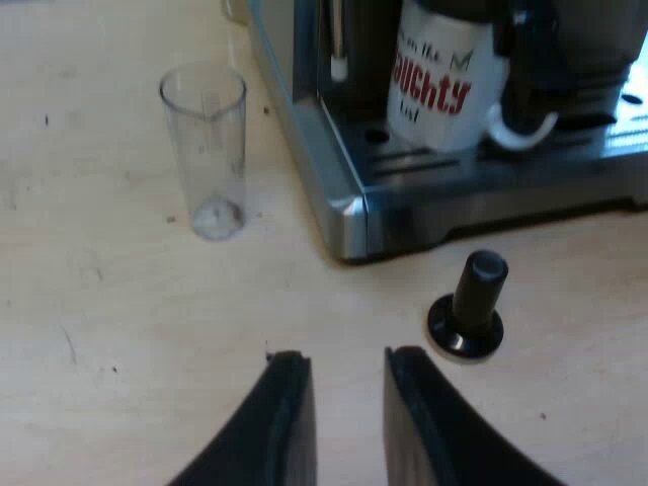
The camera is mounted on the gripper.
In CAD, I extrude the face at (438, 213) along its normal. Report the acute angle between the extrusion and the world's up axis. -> 83°
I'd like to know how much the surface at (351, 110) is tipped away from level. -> 1°
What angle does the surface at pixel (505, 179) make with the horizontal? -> 24°
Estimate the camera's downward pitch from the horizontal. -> 48°
